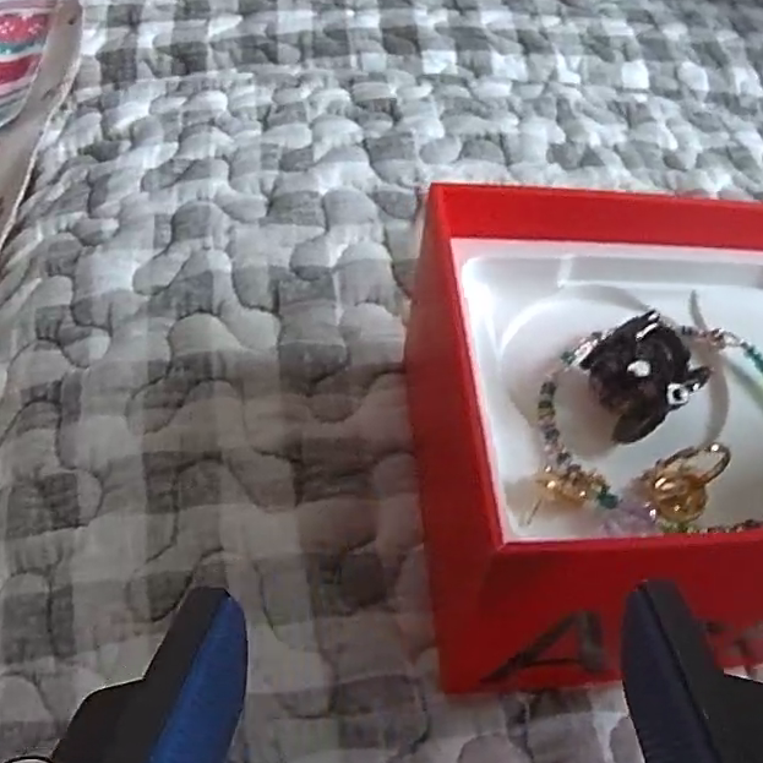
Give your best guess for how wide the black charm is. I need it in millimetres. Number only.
22
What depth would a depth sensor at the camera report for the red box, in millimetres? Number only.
150
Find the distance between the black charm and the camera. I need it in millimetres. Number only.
179
